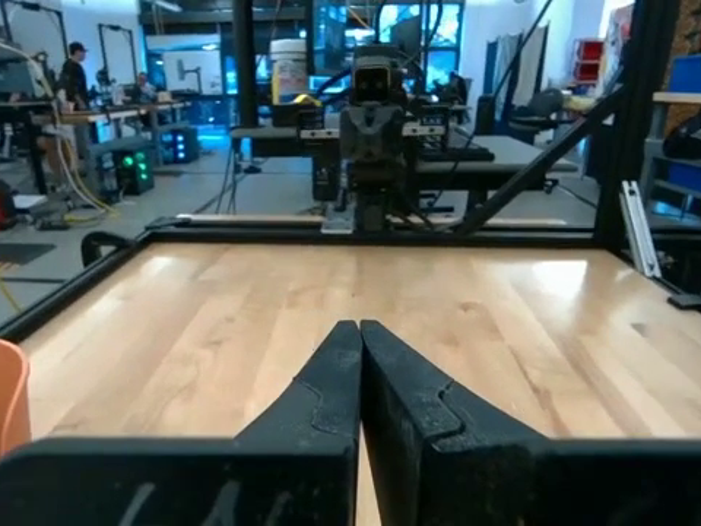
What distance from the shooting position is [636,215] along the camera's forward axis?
27.14 inches

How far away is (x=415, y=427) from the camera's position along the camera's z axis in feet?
0.214

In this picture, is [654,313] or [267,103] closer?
[654,313]

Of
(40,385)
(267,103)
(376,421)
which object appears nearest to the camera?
(376,421)

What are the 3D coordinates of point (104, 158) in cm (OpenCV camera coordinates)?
(-241.9, -102.6, 447.6)

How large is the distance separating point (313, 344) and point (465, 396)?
40.3 centimetres

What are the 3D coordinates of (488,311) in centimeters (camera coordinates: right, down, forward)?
(15.2, 5.5, 53.6)

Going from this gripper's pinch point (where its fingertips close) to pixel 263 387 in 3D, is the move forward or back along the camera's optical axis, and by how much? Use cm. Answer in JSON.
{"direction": "forward", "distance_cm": 28.5}

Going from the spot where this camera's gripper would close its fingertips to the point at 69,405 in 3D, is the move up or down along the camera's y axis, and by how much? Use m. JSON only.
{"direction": "down", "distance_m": 0.095}

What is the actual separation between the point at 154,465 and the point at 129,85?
572.1 centimetres

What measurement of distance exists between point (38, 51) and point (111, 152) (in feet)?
3.390

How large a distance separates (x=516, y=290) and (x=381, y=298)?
0.168 metres

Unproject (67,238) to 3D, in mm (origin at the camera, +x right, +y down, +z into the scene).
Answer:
(-2109, -180, 3372)

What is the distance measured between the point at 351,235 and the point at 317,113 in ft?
0.706

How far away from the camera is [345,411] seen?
0.066m

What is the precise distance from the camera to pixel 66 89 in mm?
4067

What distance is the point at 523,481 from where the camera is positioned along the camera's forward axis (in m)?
0.039

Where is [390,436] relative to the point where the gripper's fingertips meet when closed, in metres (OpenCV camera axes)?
(0.004, 0.009, -0.031)

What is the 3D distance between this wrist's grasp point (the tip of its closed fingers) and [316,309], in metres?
0.431

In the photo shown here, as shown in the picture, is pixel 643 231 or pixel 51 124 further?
pixel 51 124

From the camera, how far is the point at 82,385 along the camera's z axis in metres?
0.390

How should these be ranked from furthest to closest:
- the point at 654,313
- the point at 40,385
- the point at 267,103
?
the point at 267,103 → the point at 654,313 → the point at 40,385

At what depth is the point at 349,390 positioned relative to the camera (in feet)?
0.236

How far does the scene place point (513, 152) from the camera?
4.063 ft

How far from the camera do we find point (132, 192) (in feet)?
15.117

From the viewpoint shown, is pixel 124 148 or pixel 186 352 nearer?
pixel 186 352

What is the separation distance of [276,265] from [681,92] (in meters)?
3.254
